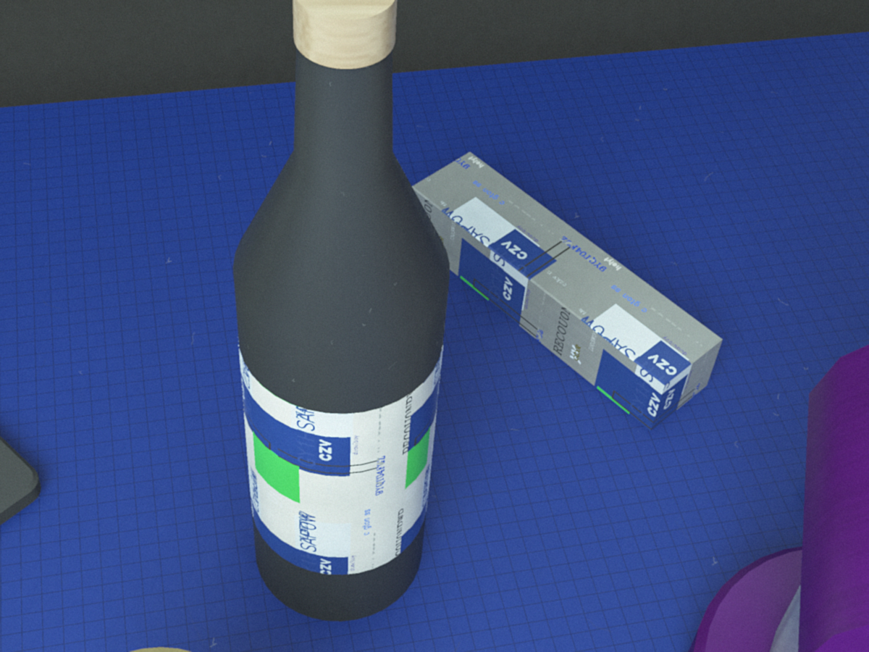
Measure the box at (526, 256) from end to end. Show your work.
Actual size ≈ 18.2 cm
Endpoints: (428, 177), (696, 393)
Size in the image = √((696 − 428)² + (393 − 177)²) = 344 px
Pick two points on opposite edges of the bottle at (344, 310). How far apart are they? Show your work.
Actual size ≈ 7.2 cm
Endpoints: (236, 310), (445, 310)
Size in the image = 445 − 236 = 209 px
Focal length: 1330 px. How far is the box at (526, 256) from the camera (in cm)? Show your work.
Depth = focal length × actual size ÷ size in the image = 1330 × 18.2 ÷ 344 = 70.4 cm
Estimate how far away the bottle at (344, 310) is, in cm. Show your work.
Depth = focal length × actual size ÷ size in the image = 1330 × 7.2 ÷ 209 = 45.8 cm
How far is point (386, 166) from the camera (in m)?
0.42
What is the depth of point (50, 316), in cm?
68.6
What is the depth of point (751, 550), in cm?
61.9
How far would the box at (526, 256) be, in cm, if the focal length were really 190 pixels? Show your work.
Depth = focal length × actual size ÷ size in the image = 190 × 18.2 ÷ 344 = 10.1 cm
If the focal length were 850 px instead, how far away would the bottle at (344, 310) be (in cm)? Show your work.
Depth = focal length × actual size ÷ size in the image = 850 × 7.2 ÷ 209 = 29.3 cm
